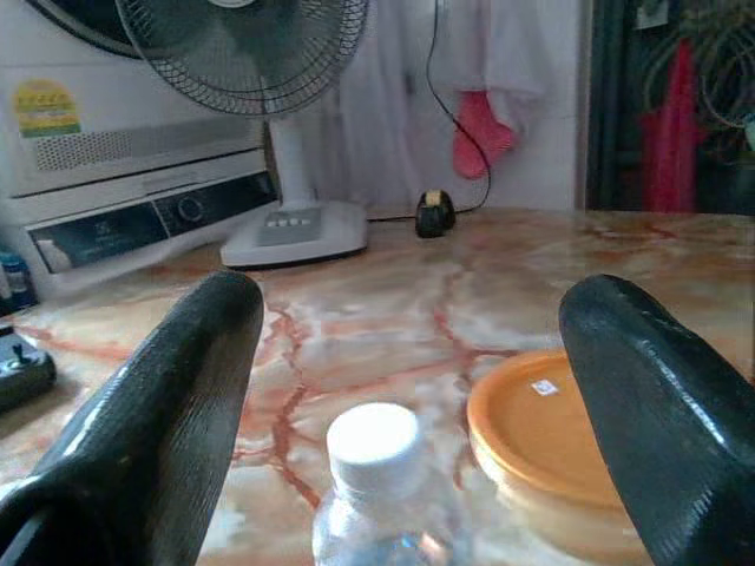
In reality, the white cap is 28 millimetres wide.
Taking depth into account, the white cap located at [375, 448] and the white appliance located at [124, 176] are 965 millimetres apart.
